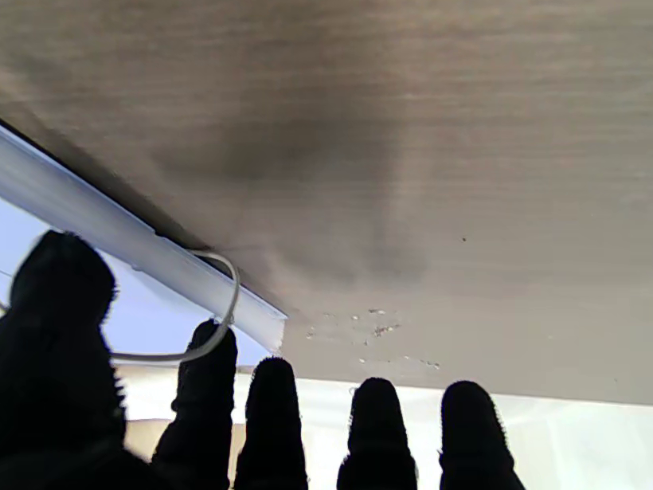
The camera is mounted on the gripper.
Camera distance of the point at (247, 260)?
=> Approximately 0.190 m
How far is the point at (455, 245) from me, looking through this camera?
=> Approximately 0.163 m
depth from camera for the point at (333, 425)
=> Approximately 0.485 m
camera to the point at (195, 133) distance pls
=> Approximately 0.111 m
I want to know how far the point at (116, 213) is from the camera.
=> Approximately 0.135 m
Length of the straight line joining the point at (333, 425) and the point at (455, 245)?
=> Approximately 0.382 m
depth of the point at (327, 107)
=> Approximately 0.101 m
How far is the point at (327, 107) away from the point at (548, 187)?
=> Approximately 0.067 m
